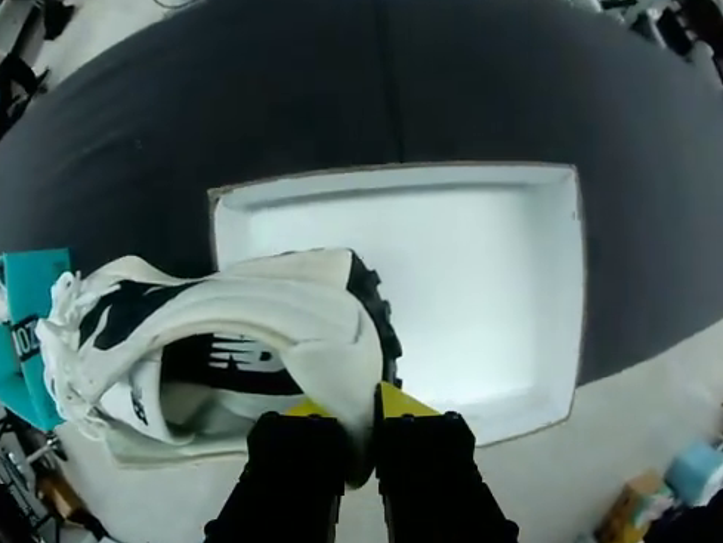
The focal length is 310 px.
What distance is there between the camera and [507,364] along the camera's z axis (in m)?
0.38

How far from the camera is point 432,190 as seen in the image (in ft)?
1.19

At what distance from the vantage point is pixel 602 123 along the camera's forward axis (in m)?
0.35

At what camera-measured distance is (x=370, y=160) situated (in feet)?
1.19

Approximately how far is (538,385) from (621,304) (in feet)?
0.67

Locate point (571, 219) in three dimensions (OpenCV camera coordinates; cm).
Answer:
(22.8, -5.5, 28.1)

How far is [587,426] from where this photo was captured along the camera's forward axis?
0.40 meters

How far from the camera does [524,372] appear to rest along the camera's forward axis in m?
0.38

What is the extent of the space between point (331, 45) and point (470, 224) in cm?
31.0

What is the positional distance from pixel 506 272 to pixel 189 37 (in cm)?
60.3

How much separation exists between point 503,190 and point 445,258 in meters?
0.12

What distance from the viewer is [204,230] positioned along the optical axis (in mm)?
371

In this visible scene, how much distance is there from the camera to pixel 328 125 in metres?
0.36

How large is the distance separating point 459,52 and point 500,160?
17.1 centimetres

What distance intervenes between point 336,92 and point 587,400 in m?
0.62

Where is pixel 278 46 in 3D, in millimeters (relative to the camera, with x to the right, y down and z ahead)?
(-118, -319, 349)

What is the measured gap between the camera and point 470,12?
1.114ft

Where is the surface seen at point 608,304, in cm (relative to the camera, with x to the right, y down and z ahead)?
(38.8, 5.3, 37.7)
